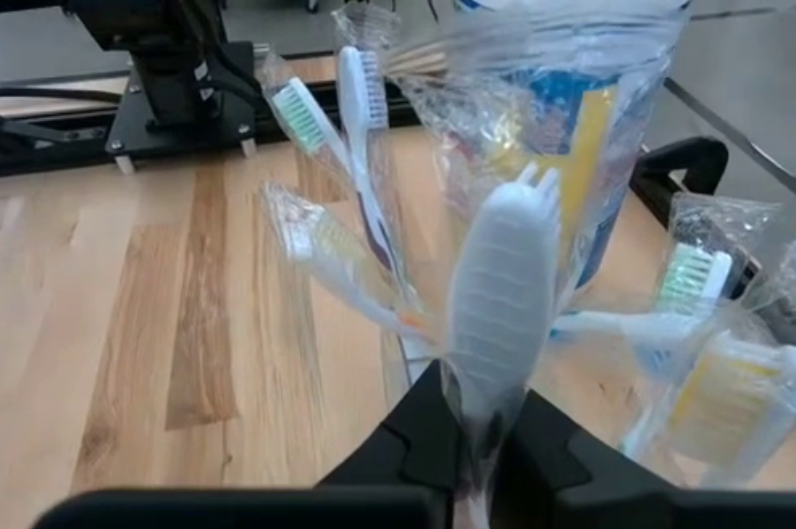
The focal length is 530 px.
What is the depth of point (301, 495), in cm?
3.6
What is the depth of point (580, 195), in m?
0.272
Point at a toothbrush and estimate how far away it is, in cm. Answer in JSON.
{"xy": [502, 281], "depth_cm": 7.6}
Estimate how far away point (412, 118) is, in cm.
50.7
